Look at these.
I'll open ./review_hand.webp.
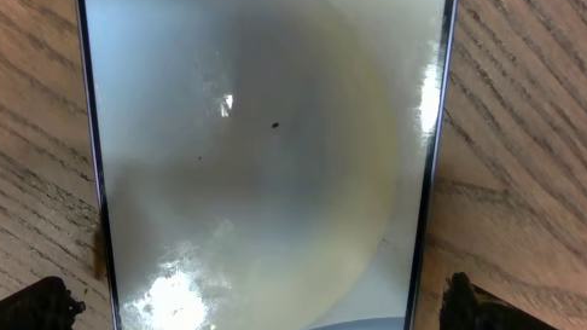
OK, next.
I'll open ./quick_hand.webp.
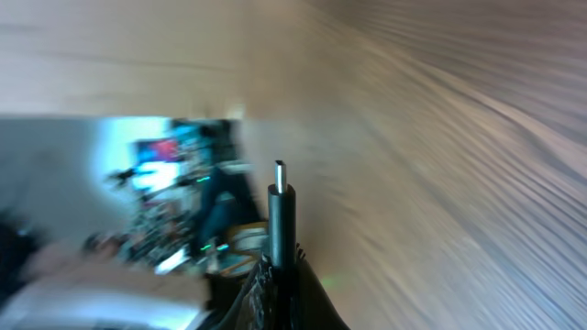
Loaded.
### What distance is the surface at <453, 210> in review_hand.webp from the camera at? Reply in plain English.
The camera depth at the surface at <453, 210> in review_hand.webp is 10 centimetres.

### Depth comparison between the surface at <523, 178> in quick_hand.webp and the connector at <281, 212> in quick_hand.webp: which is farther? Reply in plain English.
Comparing the surface at <523, 178> in quick_hand.webp with the connector at <281, 212> in quick_hand.webp, the object at greater depth is the surface at <523, 178> in quick_hand.webp.

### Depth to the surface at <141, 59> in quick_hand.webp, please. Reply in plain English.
From the lens, the surface at <141, 59> in quick_hand.webp is about 73 centimetres away.

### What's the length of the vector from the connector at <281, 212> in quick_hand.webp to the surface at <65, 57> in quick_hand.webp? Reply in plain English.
The actual distance between the connector at <281, 212> in quick_hand.webp and the surface at <65, 57> in quick_hand.webp is close to 82 centimetres.

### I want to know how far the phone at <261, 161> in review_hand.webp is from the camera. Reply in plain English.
From where the picture was taken, the phone at <261, 161> in review_hand.webp is about 9 centimetres away.

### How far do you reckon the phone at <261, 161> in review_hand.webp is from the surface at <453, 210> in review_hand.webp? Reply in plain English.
The phone at <261, 161> in review_hand.webp and the surface at <453, 210> in review_hand.webp are 5 centimetres apart.

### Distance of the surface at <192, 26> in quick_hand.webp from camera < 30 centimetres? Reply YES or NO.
NO

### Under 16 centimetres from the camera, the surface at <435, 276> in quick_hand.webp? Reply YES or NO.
NO

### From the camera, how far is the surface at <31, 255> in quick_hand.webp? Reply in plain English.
The range from the camera to the surface at <31, 255> in quick_hand.webp is 29 centimetres.

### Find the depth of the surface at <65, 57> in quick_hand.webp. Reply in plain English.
The distance from the camera to the surface at <65, 57> in quick_hand.webp is 67 centimetres.

